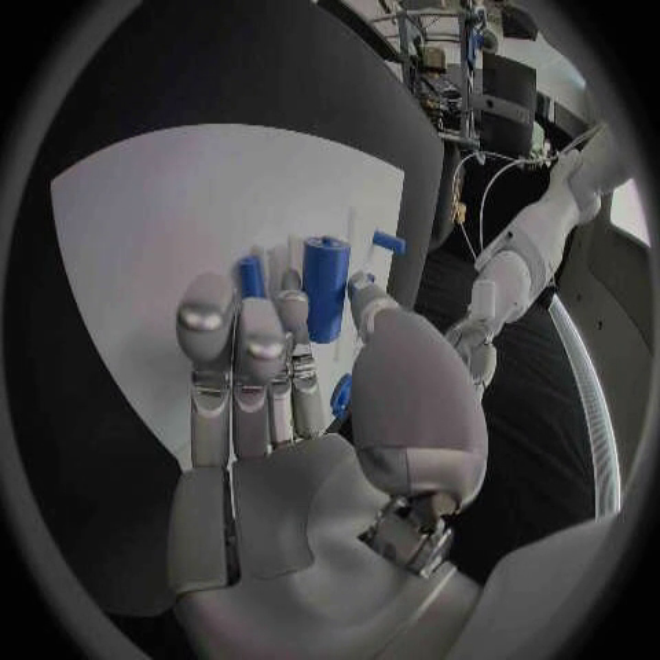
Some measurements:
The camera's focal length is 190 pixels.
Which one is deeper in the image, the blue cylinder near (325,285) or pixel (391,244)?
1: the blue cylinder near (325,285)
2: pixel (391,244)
2
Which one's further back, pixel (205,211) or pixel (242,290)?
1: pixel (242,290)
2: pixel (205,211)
1
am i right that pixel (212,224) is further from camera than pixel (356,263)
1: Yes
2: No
2
